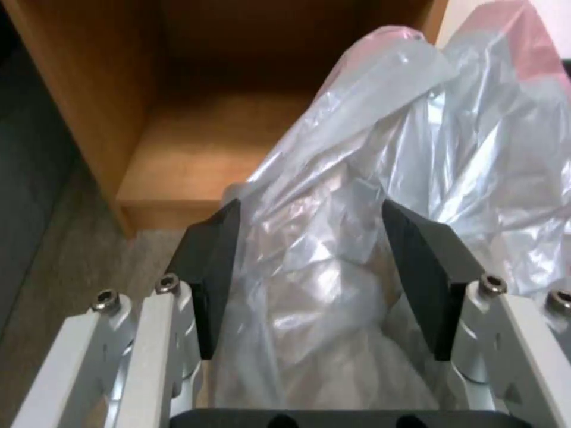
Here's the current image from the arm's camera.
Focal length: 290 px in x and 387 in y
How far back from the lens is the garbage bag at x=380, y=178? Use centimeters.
13.3cm

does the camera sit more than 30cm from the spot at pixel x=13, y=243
yes

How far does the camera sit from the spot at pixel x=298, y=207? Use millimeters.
133mm

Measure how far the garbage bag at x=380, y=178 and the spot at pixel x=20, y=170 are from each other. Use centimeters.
48.5cm

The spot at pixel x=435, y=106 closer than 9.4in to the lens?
yes

